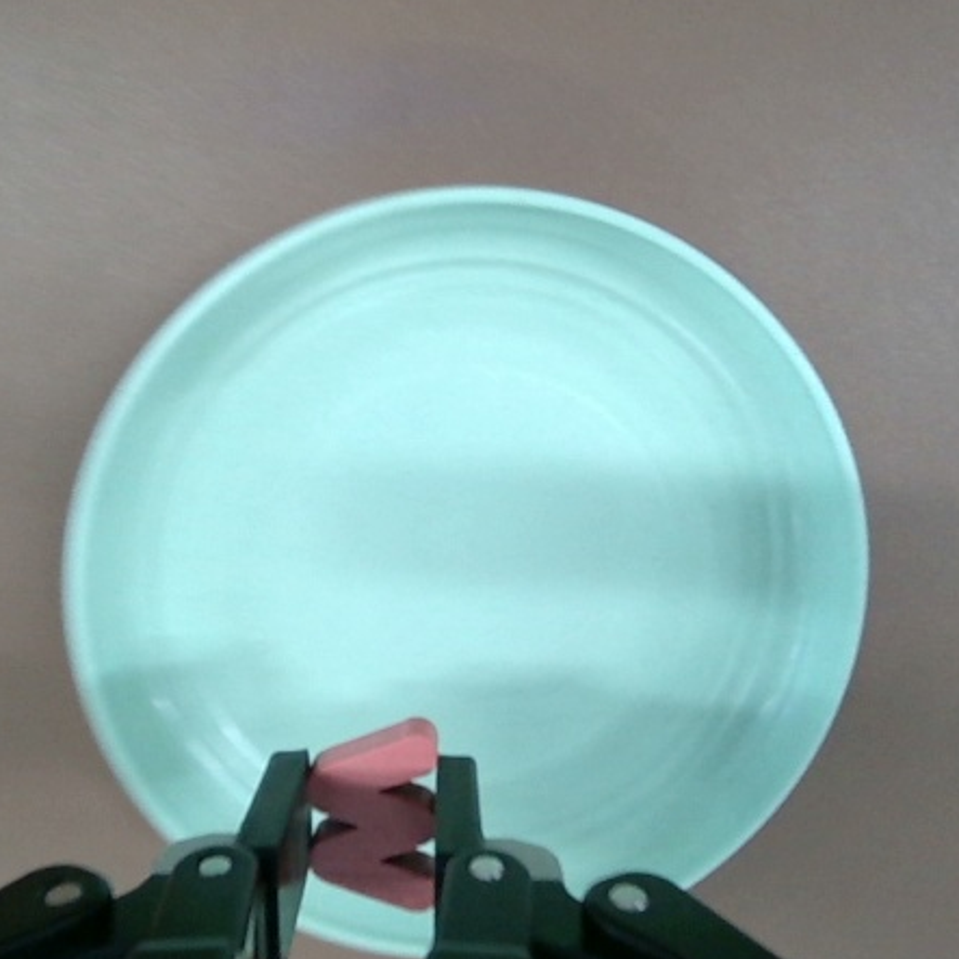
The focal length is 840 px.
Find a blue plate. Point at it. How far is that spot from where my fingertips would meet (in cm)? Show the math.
Where the fingertips would meet: pixel (376, 808), depth ~ 16.4 cm
Blue plate: pixel (477, 462), depth ~ 22.1 cm
Forward = object depth - fingertip depth = 22.1 - 16.4 = 5.7 cm
Right of the fingertips ~ 2.3 cm
Down from the fingertips ~ -7.1 cm
Straight-line distance = sqrt(forward**2 + right**2 + down**2) = sqrt(5.7**2 + 2.3**2 + (-7.1)**2) = 9.4 cm
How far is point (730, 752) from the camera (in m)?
0.230
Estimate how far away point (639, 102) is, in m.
0.211
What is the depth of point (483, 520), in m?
0.225
